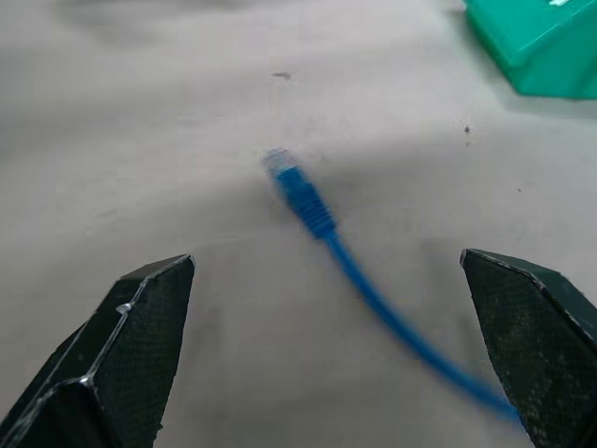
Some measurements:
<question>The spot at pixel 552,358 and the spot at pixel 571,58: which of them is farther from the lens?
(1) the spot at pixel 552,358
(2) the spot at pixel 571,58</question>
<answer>2</answer>
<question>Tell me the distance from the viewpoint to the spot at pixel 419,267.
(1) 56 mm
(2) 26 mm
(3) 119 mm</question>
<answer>3</answer>
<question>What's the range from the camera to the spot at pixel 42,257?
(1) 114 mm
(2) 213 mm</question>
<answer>1</answer>
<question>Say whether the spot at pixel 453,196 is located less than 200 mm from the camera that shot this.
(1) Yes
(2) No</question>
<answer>1</answer>
